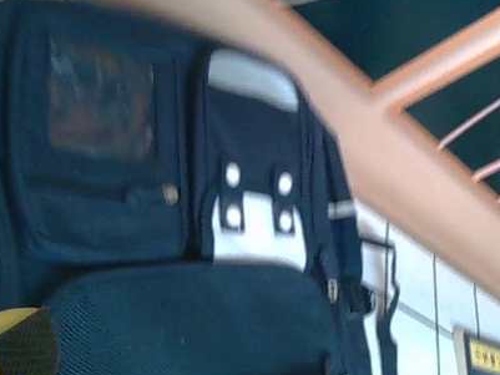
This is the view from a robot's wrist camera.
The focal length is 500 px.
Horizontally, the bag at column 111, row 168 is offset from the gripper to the left.
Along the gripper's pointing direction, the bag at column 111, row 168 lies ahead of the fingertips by 0.211m.
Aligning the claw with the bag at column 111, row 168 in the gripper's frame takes 0.116m left and 0.076m down.
